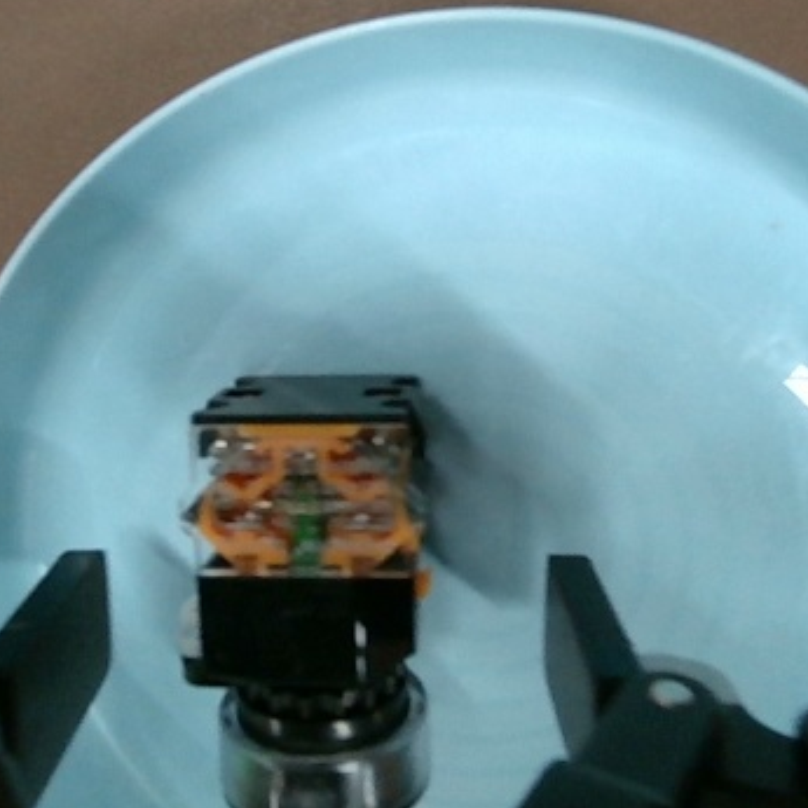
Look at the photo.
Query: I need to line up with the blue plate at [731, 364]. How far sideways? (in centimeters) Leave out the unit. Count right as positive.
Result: 6.9
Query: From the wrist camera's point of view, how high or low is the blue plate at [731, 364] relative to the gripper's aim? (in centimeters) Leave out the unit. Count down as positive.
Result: -4.8
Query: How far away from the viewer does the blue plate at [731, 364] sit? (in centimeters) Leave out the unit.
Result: 15.1
